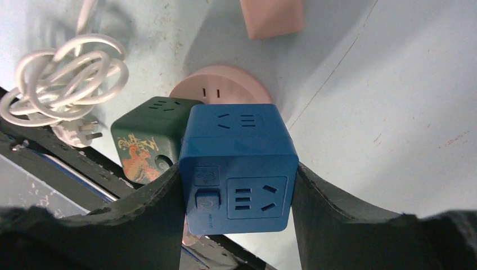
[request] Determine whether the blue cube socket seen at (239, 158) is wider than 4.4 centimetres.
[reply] yes
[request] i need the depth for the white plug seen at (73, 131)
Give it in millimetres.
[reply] 277 millimetres
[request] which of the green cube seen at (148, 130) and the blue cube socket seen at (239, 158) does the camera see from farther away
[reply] the green cube
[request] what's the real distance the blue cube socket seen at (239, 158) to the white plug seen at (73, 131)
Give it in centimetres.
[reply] 25.3 centimetres
